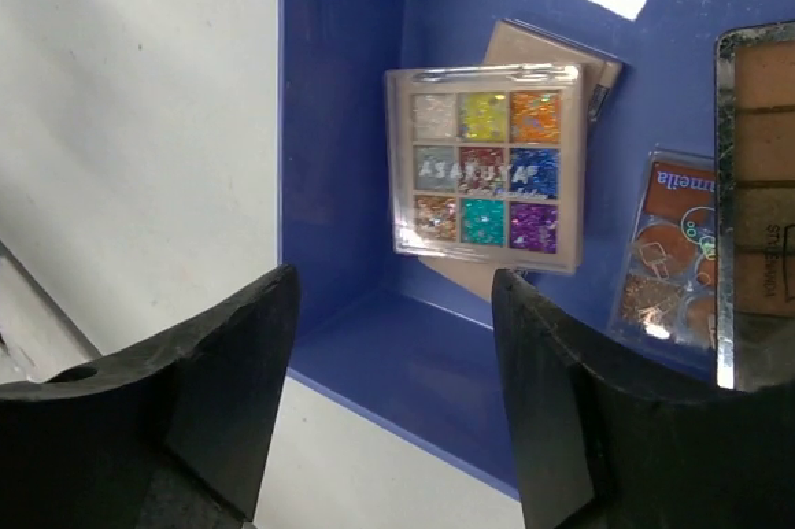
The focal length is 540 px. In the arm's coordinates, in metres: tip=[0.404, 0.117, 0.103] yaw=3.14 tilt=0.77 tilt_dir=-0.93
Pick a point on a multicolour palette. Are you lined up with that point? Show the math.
Multicolour palette: at (488, 167)
Going straight down, the gripper lands at: (484, 222)
Gap right in the picture ≈ 0.001 m
Gap up in the picture ≈ 0.021 m
Picture right, in the arm's axes = (cos(yaw), sin(yaw)) = (cos(3.14), sin(3.14)) = (-1.000, 0.002)
Picture up, in the arm's axes = (-sin(yaw), cos(yaw)) = (-0.002, -1.000)
Move = gap right · picture right + gap up · picture up = 0.001 · (-1.000, 0.002) + 0.021 · (-0.002, -1.000) = (-0.001, -0.021) m
Target = tip + move = (0.404, 0.117) + (-0.001, -0.021) = (0.403, 0.096) m
Distance to move = √((-0.001)² + (-0.021)²) = 0.021 m
Lined up (within 0.02 m)? 0.021 ≥ 0.02, so no
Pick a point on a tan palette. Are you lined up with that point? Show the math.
Tan palette: at (546, 51)
Going straight down, the gripper lands at: (484, 222)
Gap right in the picture ≈ 0.018 m
Gap up in the picture ≈ 0.061 m
Picture right, in the arm's axes = (cos(yaw), sin(yaw)) = (cos(3.14), sin(3.14)) = (-1.000, 0.002)
Picture up, in the arm's axes = (-sin(yaw), cos(yaw)) = (-0.002, -1.000)
Move = gap right · picture right + gap up · picture up = 0.018 · (-1.000, 0.002) + 0.061 · (-0.002, -1.000) = (-0.018, -0.061) m
Target = tip + move = (0.404, 0.117) + (-0.018, -0.061) = (0.386, 0.056) m
Distance to move = √((-0.018)² + (-0.061)²) = 0.064 m
Lined up (within 0.02 m)? 0.064 ≥ 0.02, so no
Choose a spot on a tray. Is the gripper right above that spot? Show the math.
Tray: at (335, 92)
Going straight down, the gripper lands at: (484, 222)
Gap right in the picture ≈ -0.048 m
Gap up in the picture ≈ 0.047 m
Picture right, in the arm's axes = (cos(yaw), sin(yaw)) = (cos(3.14), sin(3.14)) = (-1.000, 0.002)
Picture up, in the arm's axes = (-sin(yaw), cos(yaw)) = (-0.002, -1.000)
Move = gap right · picture right + gap up · picture up = -0.048 · (-1.000, 0.002) + 0.047 · (-0.002, -1.000) = (0.048, -0.047) m
Target = tip + move = (0.404, 0.117) + (0.048, -0.047) = (0.452, 0.070) m
Distance to move = √(0.048² + (-0.047)²) = 0.067 m
Lined up (within 0.02 m)? 0.067 ≥ 0.02, so no
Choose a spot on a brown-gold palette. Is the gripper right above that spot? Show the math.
Brown-gold palette: at (786, 202)
Going straight down, the gripper lands at: (484, 222)
Gap right in the picture ≈ 0.092 m
Gap up in the picture ≈ 0.021 m
Picture right, in the arm's axes = (cos(yaw), sin(yaw)) = (cos(3.14), sin(3.14)) = (-1.000, 0.002)
Picture up, in the arm's axes = (-sin(yaw), cos(yaw)) = (-0.002, -1.000)
Move = gap right · picture right + gap up · picture up = 0.092 · (-1.000, 0.002) + 0.021 · (-0.002, -1.000) = (-0.092, -0.021) m
Target = tip + move = (0.404, 0.117) + (-0.092, -0.021) = (0.312, 0.096) m
Distance to move = √((-0.092)² + (-0.021)²) = 0.094 m
Lined up (within 0.02 m)? 0.094 ≥ 0.02, so no
